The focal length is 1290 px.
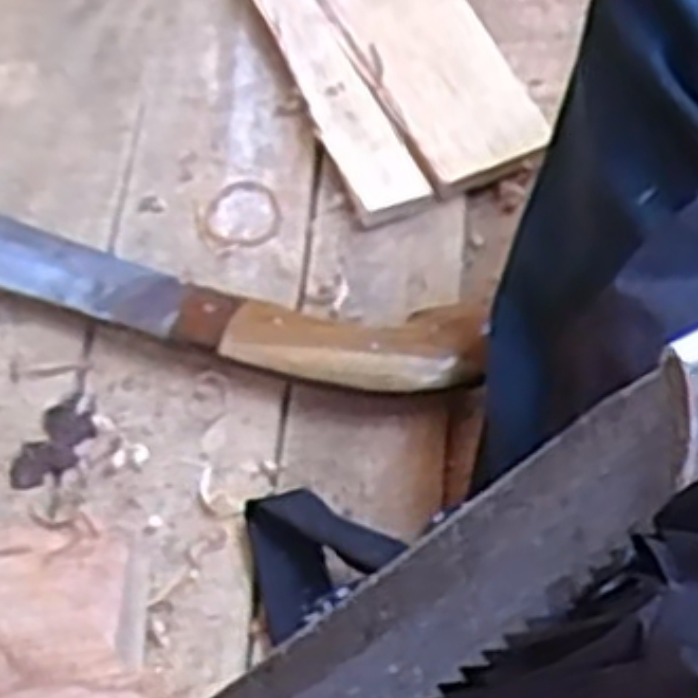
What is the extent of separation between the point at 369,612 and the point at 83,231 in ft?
1.474

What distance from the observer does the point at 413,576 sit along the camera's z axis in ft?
0.685

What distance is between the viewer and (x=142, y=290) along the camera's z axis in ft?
1.928

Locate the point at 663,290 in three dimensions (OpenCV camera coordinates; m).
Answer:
(0.089, -0.016, 0.368)

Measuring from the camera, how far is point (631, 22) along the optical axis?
0.443m

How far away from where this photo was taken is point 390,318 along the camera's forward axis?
1.938 feet

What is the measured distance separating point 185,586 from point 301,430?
0.284 ft

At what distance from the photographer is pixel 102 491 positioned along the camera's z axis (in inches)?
21.56

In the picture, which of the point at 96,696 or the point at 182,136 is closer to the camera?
the point at 96,696

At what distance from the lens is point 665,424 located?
221 millimetres

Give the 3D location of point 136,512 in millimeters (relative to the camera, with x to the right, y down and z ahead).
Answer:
(-89, 69, 541)

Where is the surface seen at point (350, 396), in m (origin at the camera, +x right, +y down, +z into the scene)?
(0.001, 0.021, 0.553)

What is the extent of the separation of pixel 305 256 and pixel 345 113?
0.083m

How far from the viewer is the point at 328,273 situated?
1.988ft

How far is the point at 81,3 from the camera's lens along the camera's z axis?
72.7 centimetres

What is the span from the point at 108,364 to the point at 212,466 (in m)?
0.074

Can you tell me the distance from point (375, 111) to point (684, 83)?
9.91 inches

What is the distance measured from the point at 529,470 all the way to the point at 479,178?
42.1 centimetres

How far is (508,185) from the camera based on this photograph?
2.049 feet
